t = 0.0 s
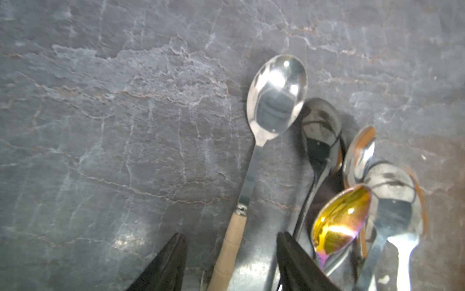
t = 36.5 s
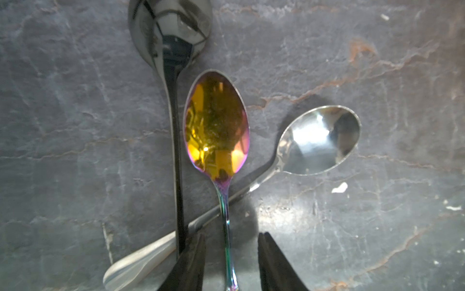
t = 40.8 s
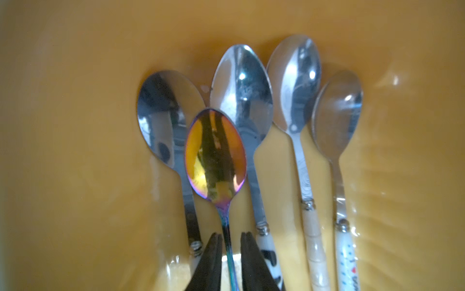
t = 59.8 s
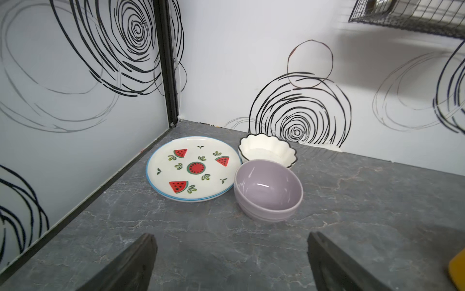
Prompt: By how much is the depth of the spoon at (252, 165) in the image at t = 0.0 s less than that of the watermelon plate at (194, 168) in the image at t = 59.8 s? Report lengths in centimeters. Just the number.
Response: 25.4

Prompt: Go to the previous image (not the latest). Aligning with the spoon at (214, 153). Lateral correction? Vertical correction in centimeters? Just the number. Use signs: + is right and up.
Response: [-0.8, 4.8]

